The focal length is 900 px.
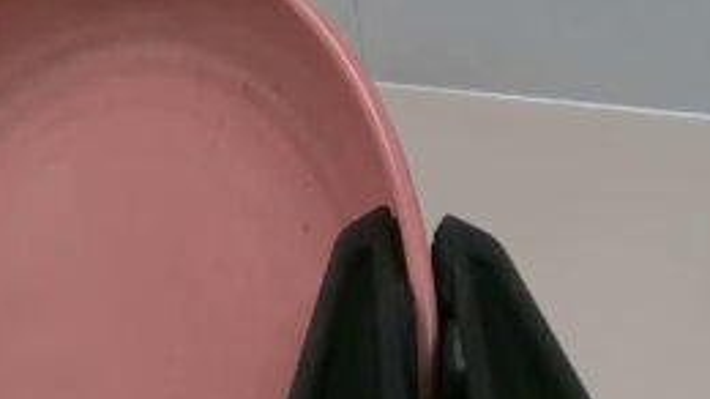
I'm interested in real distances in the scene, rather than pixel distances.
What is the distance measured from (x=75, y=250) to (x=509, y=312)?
0.318ft

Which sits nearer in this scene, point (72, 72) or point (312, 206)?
point (312, 206)

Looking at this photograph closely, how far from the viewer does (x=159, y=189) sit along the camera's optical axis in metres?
0.160

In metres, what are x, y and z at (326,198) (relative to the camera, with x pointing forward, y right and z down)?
(0.139, -0.005, 0.000)

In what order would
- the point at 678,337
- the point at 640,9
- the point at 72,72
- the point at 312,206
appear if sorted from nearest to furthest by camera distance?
the point at 312,206
the point at 72,72
the point at 678,337
the point at 640,9

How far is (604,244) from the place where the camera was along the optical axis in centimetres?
59.2

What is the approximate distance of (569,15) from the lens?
75.1 cm

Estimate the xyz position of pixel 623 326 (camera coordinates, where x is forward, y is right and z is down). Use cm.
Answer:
(51.7, 15.7, 7.5)

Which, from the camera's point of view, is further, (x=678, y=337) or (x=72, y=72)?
(x=678, y=337)

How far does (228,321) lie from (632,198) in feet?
1.750

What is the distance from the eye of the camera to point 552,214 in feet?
2.072

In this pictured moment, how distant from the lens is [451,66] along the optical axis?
0.840 m

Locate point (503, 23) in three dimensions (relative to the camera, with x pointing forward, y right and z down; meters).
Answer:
(0.788, 0.128, -0.151)

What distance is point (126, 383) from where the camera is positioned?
155 millimetres

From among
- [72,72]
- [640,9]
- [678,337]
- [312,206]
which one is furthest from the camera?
[640,9]

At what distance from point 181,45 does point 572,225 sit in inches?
19.43

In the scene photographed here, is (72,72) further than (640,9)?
No

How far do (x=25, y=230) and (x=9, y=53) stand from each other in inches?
1.35

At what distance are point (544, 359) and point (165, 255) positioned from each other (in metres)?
0.083

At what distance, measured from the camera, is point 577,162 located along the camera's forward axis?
69.1cm

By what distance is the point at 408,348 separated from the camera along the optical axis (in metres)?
0.099

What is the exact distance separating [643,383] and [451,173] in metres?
0.273

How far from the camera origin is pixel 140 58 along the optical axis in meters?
0.165
